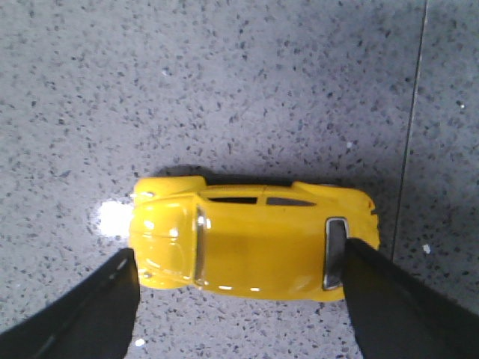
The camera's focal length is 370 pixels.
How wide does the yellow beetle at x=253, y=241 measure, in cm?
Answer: 4.2
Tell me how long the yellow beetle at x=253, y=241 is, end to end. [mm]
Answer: 99
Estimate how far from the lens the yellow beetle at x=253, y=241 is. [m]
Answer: 0.133
